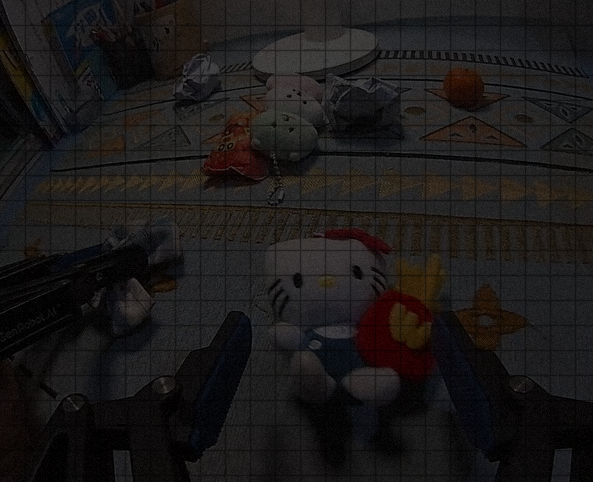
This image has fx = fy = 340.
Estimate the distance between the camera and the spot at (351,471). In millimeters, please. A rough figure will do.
119 mm

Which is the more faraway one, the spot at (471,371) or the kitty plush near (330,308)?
the kitty plush near (330,308)

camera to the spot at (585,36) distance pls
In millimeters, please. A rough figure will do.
279 mm

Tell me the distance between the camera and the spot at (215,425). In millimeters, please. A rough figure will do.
76 mm

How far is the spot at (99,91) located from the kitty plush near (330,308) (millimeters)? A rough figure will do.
604 mm

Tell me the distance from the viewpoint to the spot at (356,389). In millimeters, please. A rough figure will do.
114 mm

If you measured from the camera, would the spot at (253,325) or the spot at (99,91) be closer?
the spot at (253,325)

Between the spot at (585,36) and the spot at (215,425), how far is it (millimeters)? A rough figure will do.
587 mm

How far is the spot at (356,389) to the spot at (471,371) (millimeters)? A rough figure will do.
50 mm

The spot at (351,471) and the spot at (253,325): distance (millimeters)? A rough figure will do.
91 mm

